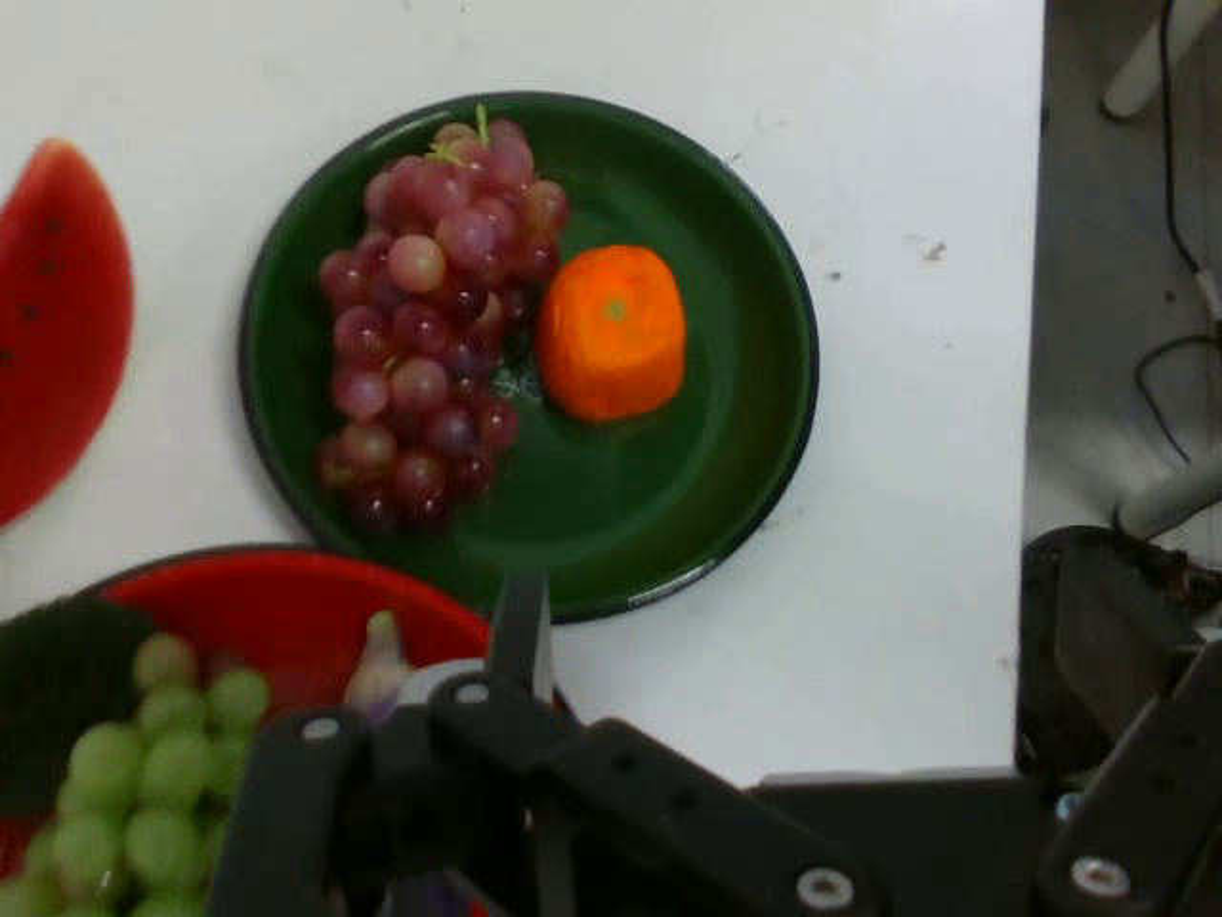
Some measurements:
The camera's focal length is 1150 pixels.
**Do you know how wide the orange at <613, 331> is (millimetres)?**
It measures about 56 millimetres.

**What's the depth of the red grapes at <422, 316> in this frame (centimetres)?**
Maybe 40.6 centimetres.

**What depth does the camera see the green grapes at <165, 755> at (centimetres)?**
Its depth is about 34.6 centimetres.

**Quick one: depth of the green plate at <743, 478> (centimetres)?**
It's 44.7 centimetres away.

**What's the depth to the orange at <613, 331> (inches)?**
Around 16.8 inches.

